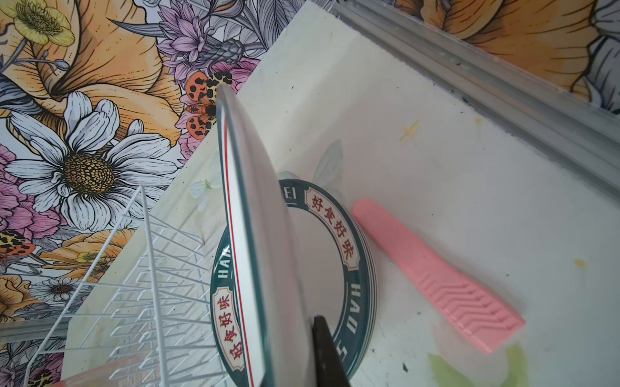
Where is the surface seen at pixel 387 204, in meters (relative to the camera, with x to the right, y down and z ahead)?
(0.081, 0.000, 0.212)

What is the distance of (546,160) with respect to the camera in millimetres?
156

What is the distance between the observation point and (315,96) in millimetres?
303

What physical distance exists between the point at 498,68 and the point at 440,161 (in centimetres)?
12.5

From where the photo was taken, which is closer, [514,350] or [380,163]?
[514,350]

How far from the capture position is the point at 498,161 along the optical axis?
170mm

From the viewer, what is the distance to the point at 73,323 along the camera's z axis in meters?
0.689

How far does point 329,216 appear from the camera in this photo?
0.203 metres

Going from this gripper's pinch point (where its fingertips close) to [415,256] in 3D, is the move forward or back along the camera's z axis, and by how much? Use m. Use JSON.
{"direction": "forward", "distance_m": 0.083}

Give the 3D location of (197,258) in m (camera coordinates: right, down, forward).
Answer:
(-0.184, 0.087, 0.376)

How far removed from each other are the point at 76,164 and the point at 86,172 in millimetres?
21

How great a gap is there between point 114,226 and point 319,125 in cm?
59.9

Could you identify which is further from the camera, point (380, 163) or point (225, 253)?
point (225, 253)

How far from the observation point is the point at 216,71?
0.415 metres

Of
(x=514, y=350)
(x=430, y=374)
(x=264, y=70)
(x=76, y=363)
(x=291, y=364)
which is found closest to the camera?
(x=291, y=364)

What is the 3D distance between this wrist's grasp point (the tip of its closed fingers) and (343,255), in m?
0.104

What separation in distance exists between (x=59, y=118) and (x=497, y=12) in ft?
1.994

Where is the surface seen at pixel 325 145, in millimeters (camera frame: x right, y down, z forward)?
(27, -69, 273)

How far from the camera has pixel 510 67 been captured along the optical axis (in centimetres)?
21.4

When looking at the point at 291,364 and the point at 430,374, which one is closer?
the point at 291,364

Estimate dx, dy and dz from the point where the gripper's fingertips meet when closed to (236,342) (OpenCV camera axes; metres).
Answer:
(-0.072, 0.089, 0.143)

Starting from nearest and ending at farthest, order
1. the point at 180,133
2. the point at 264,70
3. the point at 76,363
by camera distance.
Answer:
the point at 264,70, the point at 180,133, the point at 76,363

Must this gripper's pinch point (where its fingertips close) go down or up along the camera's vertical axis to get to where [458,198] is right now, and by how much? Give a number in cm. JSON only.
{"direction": "up", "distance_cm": 5.5}

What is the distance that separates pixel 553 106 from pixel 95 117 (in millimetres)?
612

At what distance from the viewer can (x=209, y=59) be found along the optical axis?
39.7 cm

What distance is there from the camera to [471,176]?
6.99 inches

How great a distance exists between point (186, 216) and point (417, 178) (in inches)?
16.27
